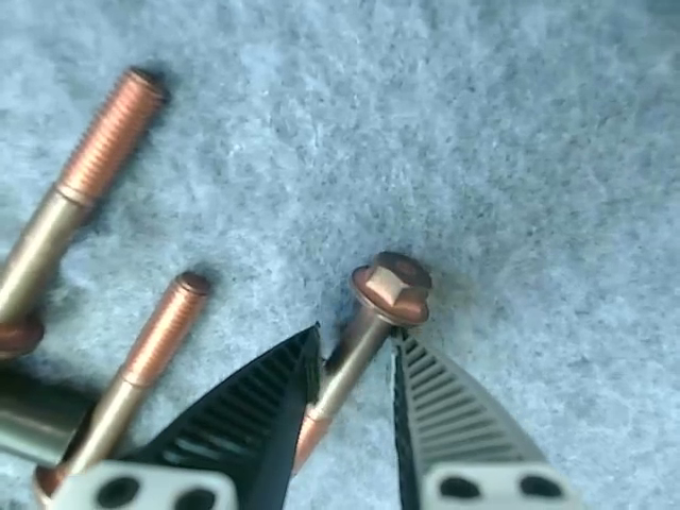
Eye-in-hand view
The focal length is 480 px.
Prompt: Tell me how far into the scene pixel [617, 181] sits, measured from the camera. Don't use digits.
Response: Eleven centimetres

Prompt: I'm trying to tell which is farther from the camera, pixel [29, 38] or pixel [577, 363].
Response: Pixel [577, 363]

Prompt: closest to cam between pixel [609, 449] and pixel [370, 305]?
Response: Pixel [370, 305]

